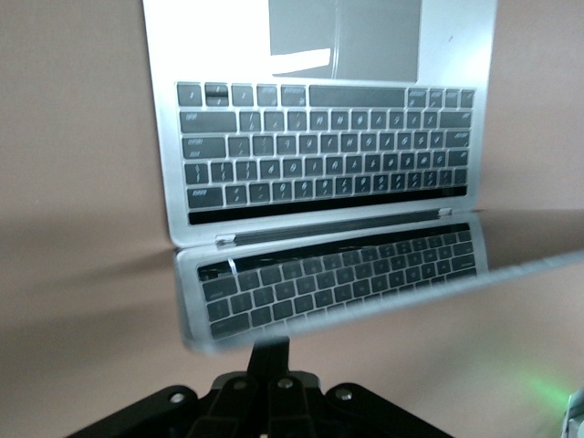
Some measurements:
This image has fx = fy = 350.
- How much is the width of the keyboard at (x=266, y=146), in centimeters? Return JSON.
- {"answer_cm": 9.8}
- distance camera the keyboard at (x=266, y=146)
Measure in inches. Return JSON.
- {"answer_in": 10.6}
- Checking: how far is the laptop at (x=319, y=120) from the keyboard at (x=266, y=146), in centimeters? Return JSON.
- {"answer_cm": 4.8}
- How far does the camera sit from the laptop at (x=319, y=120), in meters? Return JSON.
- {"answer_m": 0.280}
